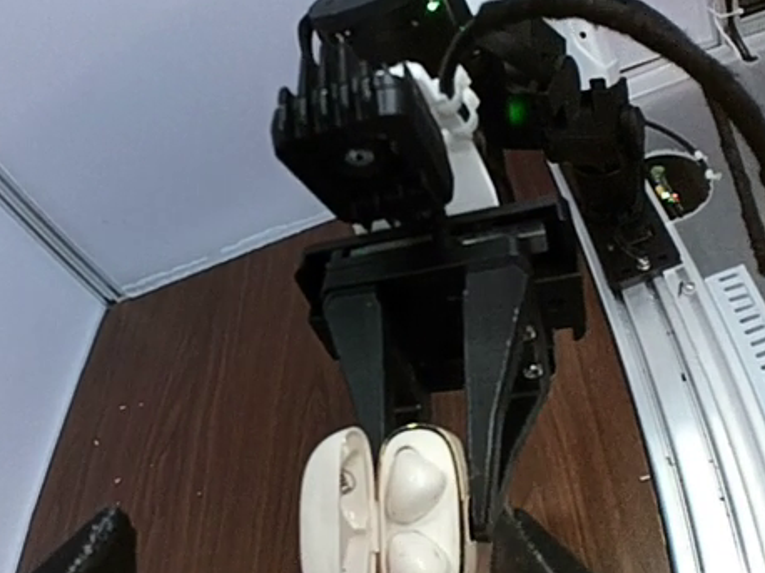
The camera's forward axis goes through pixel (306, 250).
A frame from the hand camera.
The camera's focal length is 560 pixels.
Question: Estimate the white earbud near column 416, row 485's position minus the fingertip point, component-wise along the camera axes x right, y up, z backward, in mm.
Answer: (26, -4, -35)

